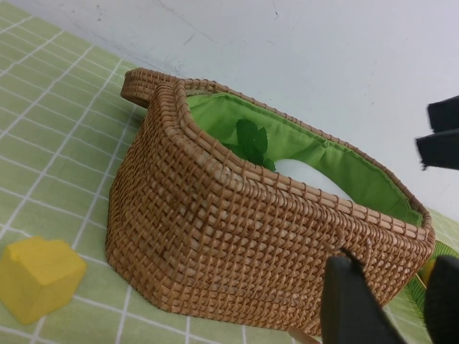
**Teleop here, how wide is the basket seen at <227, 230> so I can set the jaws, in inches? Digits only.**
10.7

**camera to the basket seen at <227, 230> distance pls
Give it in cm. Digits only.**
28.3

